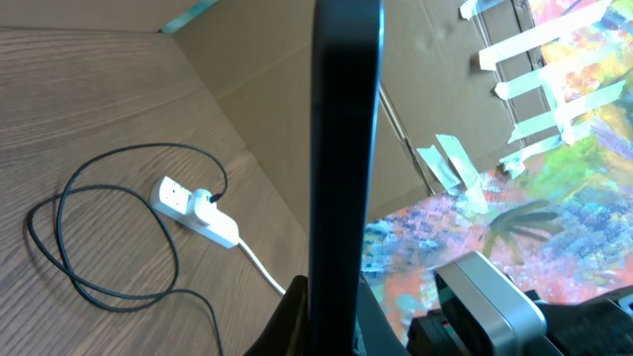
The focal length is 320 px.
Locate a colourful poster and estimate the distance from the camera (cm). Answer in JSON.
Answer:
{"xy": [554, 188], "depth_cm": 103.2}

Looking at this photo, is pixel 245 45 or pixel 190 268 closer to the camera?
pixel 190 268

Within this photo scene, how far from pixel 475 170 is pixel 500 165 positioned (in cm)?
8.1

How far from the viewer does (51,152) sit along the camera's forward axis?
1.401 ft

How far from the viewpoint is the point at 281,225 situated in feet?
3.167

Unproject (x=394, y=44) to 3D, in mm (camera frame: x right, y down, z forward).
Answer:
(211, -372, 884)

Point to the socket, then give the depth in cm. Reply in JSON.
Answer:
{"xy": [193, 210], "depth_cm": 56.6}

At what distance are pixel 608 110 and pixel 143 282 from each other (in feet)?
4.079

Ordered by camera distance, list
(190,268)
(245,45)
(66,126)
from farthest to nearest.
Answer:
(245,45)
(190,268)
(66,126)

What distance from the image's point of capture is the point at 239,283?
66.2cm

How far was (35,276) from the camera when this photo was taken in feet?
1.136

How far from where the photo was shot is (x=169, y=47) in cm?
84.9

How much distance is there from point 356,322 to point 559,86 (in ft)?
3.687

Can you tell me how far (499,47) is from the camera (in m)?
0.877

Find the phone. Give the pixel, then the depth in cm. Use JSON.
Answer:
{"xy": [345, 148], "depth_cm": 4.7}

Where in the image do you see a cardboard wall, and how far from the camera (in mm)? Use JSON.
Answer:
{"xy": [296, 109], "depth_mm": 954}

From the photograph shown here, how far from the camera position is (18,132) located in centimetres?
40.0

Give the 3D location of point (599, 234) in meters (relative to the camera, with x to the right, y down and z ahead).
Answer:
(0.948, 0.189, 1.068)

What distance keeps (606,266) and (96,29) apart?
1.622 meters

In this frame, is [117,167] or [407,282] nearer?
[117,167]

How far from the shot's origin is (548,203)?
1.053 metres
